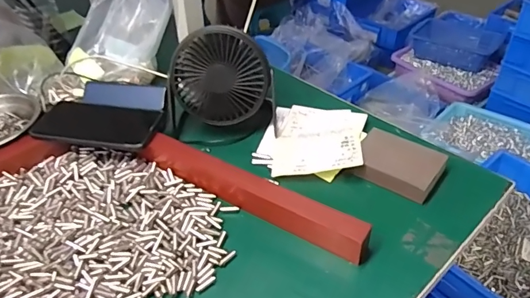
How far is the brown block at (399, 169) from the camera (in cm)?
51.1
